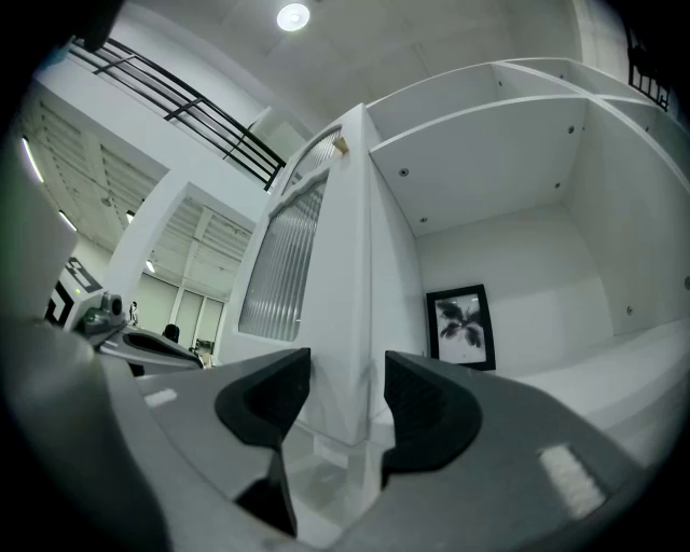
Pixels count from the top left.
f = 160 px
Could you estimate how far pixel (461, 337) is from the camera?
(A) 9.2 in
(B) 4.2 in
A
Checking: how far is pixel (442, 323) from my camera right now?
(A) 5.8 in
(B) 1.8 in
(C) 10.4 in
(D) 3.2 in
C
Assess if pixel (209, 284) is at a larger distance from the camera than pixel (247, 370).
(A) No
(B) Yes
B
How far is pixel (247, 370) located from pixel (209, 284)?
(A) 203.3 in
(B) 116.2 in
A
